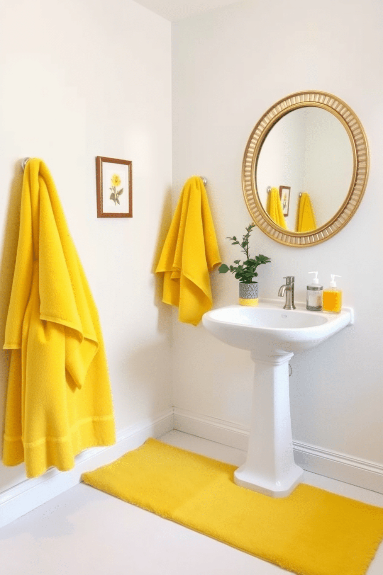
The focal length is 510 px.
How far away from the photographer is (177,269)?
260 centimetres

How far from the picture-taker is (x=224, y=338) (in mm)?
2088

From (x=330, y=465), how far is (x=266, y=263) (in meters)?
1.00

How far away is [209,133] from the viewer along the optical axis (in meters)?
2.58

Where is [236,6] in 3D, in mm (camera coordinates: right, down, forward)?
(215, -1331, 2410)

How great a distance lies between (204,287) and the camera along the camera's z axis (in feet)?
8.42

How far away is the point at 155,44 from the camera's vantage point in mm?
2566

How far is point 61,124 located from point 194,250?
850mm

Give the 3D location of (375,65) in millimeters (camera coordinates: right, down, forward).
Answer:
(748, -902, 2068)

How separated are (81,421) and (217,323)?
71 cm

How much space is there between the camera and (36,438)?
1.88 metres

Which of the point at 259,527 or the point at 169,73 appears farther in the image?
the point at 169,73

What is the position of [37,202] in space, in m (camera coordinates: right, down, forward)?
(-0.58, -0.32, 1.91)

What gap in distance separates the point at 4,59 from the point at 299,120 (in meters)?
1.25

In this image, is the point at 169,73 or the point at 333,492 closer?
the point at 333,492

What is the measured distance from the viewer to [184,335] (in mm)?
2838

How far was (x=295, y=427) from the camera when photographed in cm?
249

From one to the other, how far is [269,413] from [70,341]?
3.01 feet

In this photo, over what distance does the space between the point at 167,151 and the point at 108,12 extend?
709 millimetres

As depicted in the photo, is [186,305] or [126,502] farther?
[186,305]

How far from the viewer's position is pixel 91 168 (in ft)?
7.45
